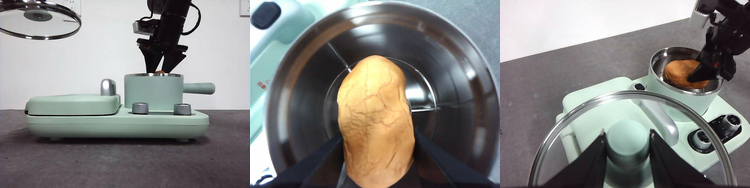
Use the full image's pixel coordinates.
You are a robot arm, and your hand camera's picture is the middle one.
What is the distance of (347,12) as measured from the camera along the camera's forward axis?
0.116 metres

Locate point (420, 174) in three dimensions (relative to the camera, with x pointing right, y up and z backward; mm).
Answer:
(24, -46, -100)

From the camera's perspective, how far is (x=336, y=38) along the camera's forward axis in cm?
12.8

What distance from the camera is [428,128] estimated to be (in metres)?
0.180

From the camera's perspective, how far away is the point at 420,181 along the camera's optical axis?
0.103 meters

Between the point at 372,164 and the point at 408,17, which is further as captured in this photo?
the point at 408,17

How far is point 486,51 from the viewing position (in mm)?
267

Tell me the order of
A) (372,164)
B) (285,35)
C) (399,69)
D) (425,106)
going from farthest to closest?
(425,106), (285,35), (399,69), (372,164)

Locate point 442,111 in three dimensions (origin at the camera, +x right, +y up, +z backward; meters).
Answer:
(0.061, -0.017, -0.167)

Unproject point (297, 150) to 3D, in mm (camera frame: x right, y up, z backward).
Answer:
(-57, -41, -125)

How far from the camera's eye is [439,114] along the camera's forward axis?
172mm

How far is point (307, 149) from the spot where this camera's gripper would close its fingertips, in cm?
5.7

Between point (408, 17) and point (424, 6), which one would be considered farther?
point (424, 6)

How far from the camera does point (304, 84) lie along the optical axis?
0.131 meters

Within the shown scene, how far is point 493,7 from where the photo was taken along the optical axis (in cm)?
27.2

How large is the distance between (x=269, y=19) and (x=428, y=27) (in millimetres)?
113

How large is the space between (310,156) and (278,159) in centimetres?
4.0

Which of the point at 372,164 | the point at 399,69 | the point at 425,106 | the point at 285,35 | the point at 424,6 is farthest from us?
the point at 424,6

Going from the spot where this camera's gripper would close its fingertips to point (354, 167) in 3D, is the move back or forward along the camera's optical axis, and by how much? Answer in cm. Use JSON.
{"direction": "back", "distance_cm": 2.5}

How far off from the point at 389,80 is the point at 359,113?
0.027 meters

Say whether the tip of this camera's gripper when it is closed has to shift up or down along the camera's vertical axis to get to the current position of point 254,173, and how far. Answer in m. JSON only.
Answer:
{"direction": "down", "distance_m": 0.054}

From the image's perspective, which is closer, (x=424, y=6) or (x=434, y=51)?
(x=434, y=51)

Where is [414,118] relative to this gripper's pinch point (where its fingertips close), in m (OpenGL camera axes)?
(0.037, 0.003, -0.062)

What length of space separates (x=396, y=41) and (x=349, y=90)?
2.45 inches

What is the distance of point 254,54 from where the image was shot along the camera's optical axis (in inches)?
5.10

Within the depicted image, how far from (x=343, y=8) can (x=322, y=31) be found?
21 millimetres

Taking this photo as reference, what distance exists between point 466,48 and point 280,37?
0.479 ft
